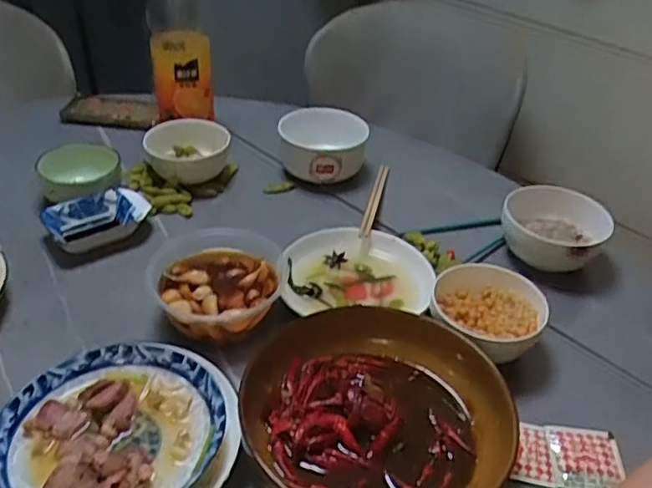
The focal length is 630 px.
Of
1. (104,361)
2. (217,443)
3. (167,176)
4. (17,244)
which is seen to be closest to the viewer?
(217,443)

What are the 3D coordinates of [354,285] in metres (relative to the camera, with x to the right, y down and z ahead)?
(0.034, 0.049, 0.744)

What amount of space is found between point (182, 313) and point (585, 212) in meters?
0.532

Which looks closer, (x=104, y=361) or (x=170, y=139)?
(x=104, y=361)

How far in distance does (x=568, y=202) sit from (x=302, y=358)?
42.5 cm

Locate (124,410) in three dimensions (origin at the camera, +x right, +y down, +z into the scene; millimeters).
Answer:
(-177, 147, 559)

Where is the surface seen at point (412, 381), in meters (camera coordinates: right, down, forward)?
(0.083, 0.131, 0.606)

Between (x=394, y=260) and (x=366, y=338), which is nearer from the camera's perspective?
(x=366, y=338)

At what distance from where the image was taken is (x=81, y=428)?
55.2cm

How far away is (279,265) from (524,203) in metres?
0.346

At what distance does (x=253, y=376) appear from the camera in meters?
0.571

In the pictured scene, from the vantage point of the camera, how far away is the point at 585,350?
687 millimetres

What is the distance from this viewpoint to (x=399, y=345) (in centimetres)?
61.8

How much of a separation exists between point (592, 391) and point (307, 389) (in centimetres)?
30.9

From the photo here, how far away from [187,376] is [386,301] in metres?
0.233

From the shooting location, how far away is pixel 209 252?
2.396ft

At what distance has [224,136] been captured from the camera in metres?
0.942

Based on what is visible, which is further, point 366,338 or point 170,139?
point 170,139

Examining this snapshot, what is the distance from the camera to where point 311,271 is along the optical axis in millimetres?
758

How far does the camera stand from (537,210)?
0.836 meters

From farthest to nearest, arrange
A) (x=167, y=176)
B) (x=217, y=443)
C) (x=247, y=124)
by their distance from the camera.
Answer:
(x=247, y=124) → (x=167, y=176) → (x=217, y=443)

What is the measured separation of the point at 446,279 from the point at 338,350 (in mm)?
152

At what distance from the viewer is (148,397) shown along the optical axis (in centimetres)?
56.9
